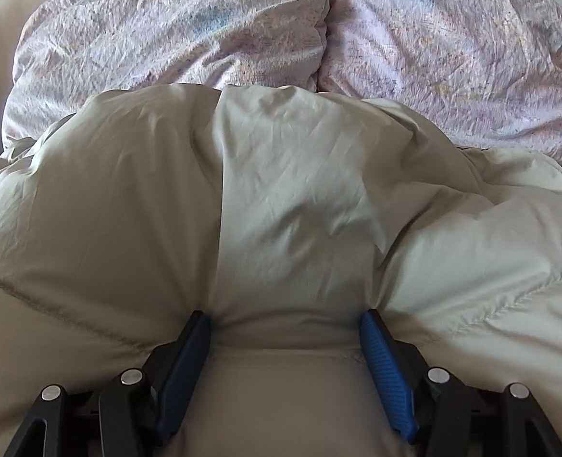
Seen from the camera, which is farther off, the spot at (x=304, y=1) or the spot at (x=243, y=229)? spot at (x=304, y=1)
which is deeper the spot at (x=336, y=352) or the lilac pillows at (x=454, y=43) lilac pillows at (x=454, y=43)
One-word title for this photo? Bedding
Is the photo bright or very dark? It is fairly bright, with soft light and some shadows in the folds.
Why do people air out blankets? Airing them out helps remove moisture and stale smells.
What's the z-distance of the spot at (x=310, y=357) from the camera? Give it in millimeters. 115
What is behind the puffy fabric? Two pale, patterned pillows are behind the puffy fabric.
